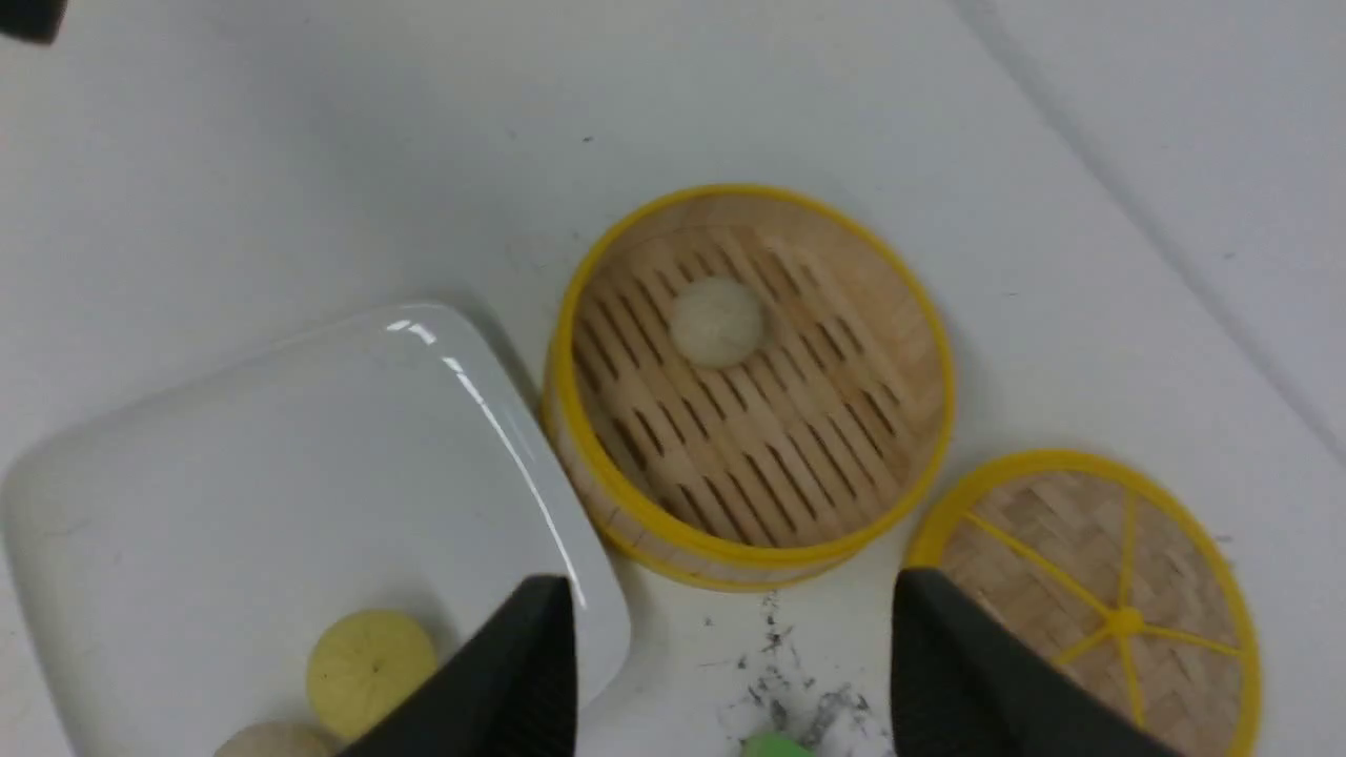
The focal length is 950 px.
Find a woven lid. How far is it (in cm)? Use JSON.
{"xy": [1063, 539], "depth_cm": 54.4}
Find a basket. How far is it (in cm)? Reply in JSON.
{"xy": [745, 466], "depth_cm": 51.9}
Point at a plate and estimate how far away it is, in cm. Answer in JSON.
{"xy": [329, 485], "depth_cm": 48.7}
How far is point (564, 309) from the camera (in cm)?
49.3
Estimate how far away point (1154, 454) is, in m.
0.621
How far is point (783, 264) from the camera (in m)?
0.578
